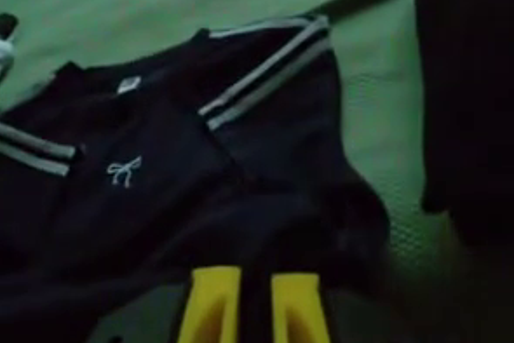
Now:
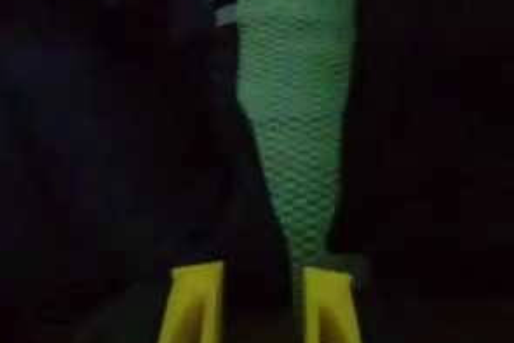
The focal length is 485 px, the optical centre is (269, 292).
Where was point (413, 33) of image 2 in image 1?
[459, 76]
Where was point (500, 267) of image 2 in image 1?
out of view
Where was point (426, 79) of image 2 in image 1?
[470, 105]
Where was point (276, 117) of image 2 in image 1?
[376, 149]
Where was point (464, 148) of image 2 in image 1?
[498, 144]
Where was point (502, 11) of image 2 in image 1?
[513, 50]
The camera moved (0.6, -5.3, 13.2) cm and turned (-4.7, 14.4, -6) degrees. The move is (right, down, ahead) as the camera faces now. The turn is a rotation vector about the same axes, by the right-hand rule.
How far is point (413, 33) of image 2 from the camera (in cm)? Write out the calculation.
Match in image 1: (459, 76)
Lens distortion: too large to triangulate
Depth by eye ~ 21.6 cm
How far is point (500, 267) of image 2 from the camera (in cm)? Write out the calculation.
Match in image 1: out of view, so can't triangulate
Depth by eye ~ 19.2 cm
